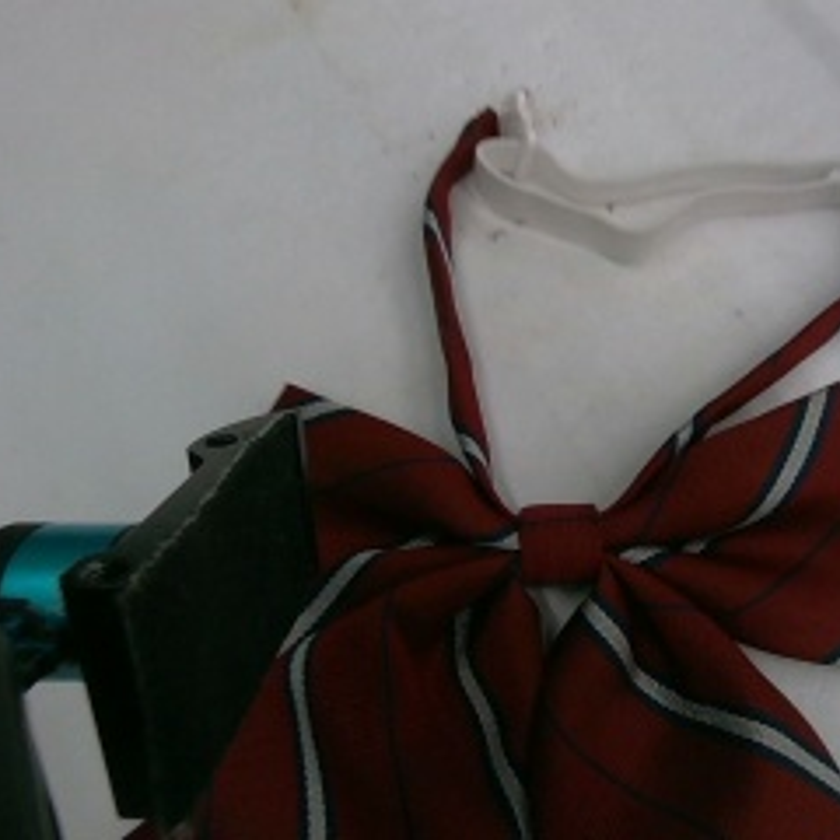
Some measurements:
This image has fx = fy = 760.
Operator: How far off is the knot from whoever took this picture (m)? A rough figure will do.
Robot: Approx. 0.15 m.
